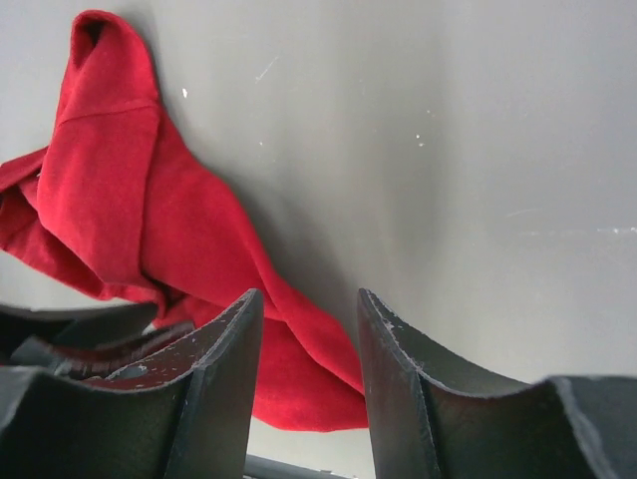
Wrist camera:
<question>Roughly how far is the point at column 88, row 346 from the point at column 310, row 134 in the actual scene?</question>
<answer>~19.2 cm</answer>
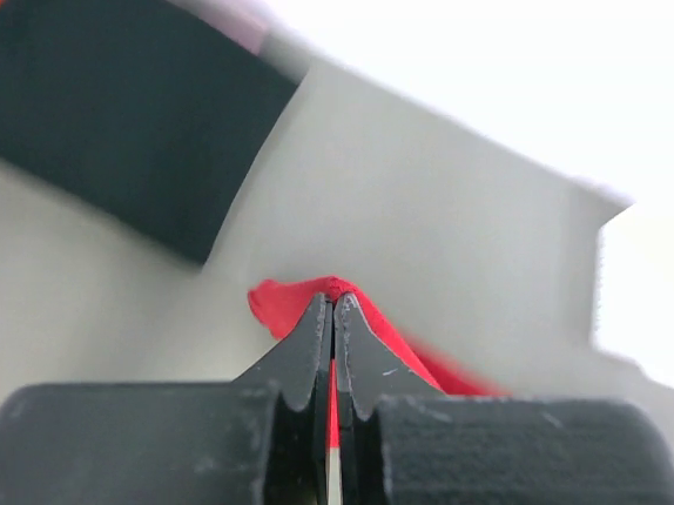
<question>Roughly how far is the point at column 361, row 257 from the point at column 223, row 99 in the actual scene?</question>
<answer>~23.4 cm</answer>
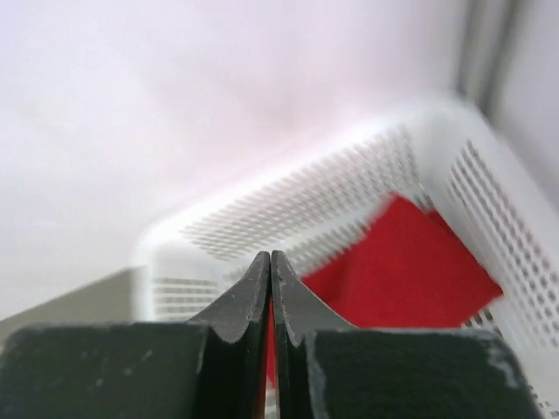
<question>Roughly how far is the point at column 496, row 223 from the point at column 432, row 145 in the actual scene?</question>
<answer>~8.5 cm</answer>
